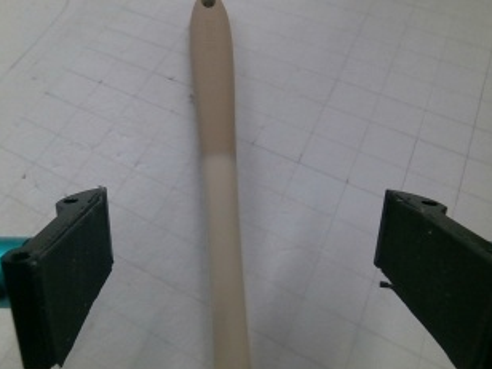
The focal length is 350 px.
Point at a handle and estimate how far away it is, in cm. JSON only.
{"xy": [214, 120], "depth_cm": 17.5}
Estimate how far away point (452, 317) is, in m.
0.072
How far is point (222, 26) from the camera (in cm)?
19.7
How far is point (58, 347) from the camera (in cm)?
7.1
